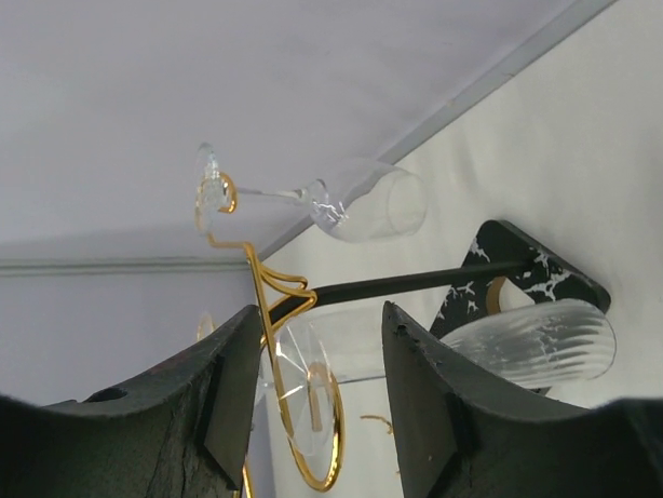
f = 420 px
- Work out how far the spot at column 584, row 326 is from the camera's viewpoint. (in millimetres) No need to be exact.
- About 255 millimeters.
- For this image, is the camera closer to the spot at column 393, row 126 or not, when compared with the spot at column 129, row 284?
- Yes.
- What is the direct line distance between the spot at column 283, row 160 and the spot at column 584, row 326 (millimetres)? No need to be exact.
- About 467 millimeters.
- Give the depth of the spot at column 159, row 468 relative to the camera. (in millimetres) No need to be exact.
- About 56 millimeters.
- Is the spot at column 191, row 169 further back in the scene than the spot at column 404, row 458?
- Yes.
- i need the depth for the spot at column 283, row 160
(in millimetres) No need to be exact.
- About 624 millimeters.
